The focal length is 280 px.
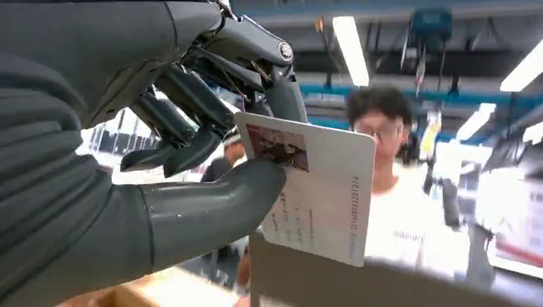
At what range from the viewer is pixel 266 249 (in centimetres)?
24.6

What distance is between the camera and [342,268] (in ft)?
0.707

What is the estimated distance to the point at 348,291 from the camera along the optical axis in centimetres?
21.6

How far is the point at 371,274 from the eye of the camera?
20.6 cm
